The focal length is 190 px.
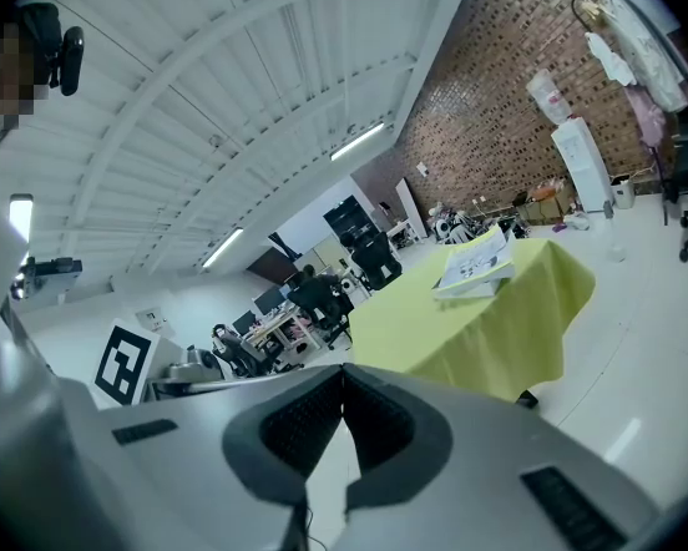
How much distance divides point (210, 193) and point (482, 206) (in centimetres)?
449.3

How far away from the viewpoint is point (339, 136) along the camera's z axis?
3304 millimetres

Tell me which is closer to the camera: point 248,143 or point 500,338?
point 500,338

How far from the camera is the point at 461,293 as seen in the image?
1.377 ft

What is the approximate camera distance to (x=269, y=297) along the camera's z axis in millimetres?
3554

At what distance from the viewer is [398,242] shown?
5910 millimetres

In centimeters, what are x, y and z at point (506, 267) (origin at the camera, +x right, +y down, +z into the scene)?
(33.5, -1.7, 32.1)

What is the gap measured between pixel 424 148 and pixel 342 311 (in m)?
3.696

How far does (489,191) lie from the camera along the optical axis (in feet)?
8.360

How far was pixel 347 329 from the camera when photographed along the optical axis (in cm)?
263.4

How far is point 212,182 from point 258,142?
34.12 inches

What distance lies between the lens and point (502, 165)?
6.552 feet

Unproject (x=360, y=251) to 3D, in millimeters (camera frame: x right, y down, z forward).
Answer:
(197, -285, 2193)

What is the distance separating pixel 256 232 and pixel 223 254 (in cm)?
102.6

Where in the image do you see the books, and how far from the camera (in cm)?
(476, 266), 41.3 cm

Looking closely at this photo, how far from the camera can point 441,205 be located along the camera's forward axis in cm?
406.3

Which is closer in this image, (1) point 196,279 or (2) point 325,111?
(2) point 325,111

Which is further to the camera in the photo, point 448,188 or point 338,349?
point 448,188
